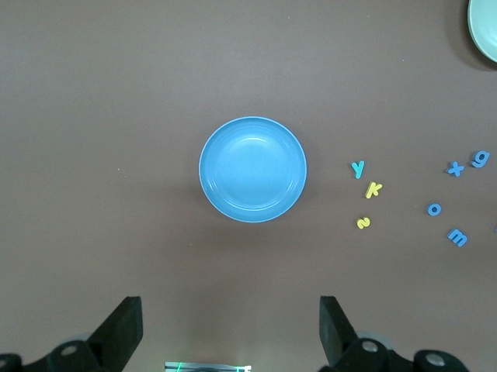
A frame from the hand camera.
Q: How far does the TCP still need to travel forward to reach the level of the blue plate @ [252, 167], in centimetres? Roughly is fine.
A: 41
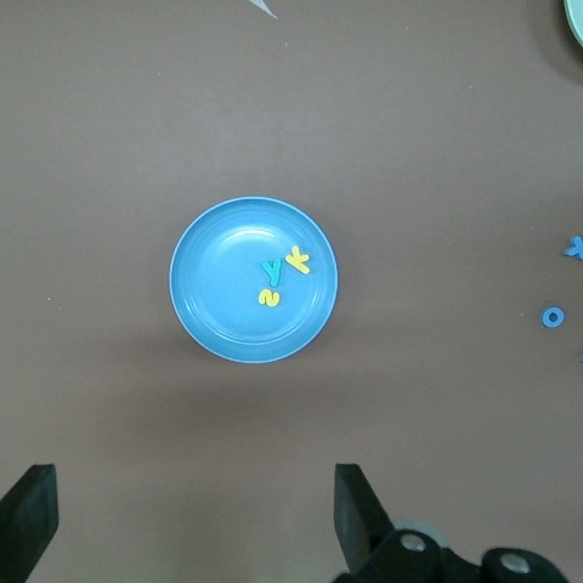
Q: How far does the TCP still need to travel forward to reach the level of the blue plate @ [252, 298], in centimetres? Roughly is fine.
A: 41
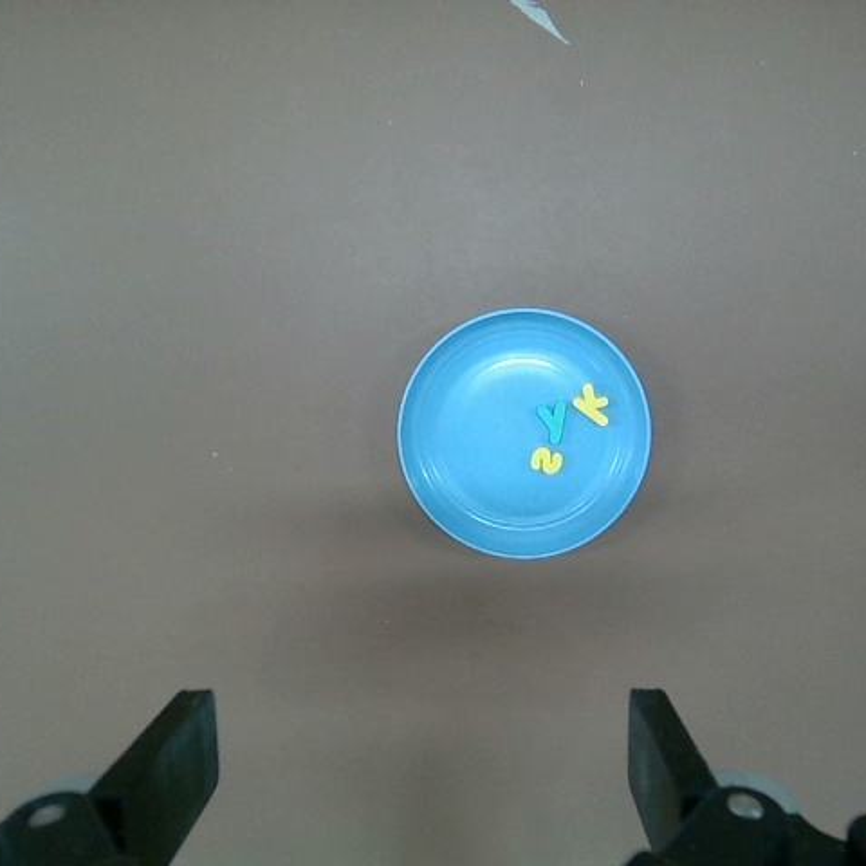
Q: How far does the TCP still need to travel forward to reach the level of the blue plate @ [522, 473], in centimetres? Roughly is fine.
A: 41
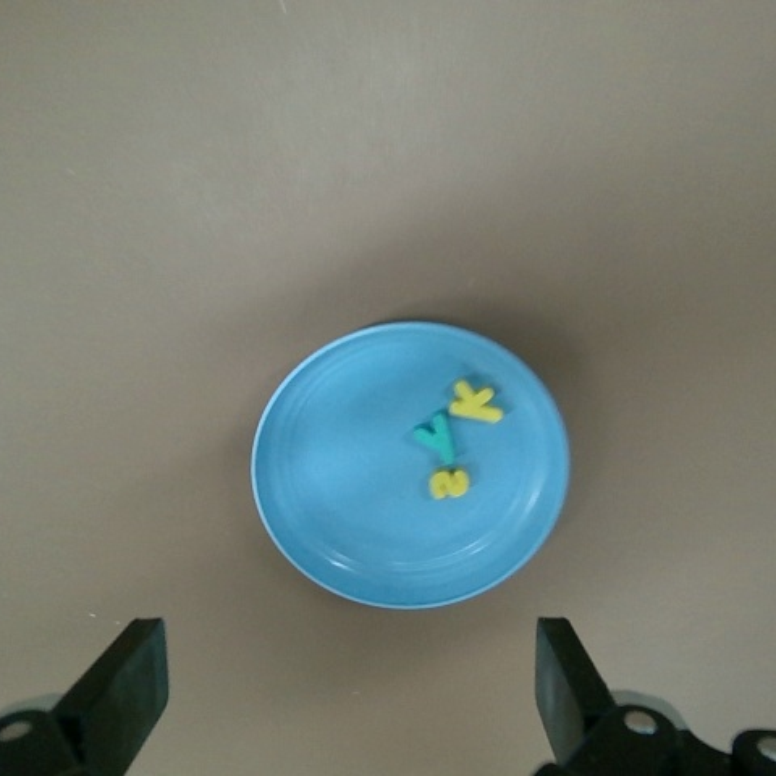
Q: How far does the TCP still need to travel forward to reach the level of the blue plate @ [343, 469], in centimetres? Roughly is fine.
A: 24
